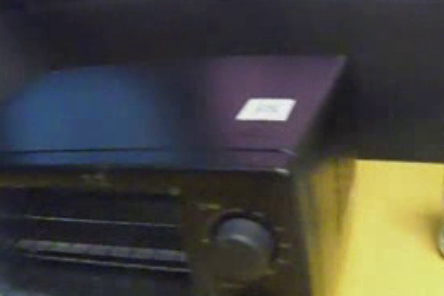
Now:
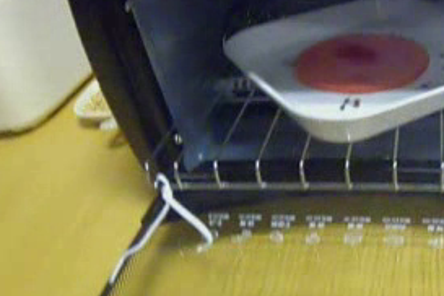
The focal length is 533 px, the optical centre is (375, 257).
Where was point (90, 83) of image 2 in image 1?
out of view
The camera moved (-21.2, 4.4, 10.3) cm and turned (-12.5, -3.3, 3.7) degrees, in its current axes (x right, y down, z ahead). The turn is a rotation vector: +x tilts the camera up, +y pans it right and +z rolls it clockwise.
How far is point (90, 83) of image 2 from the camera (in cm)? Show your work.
Match in image 1: out of view, so can't triangulate
Depth ≈ 43.8 cm
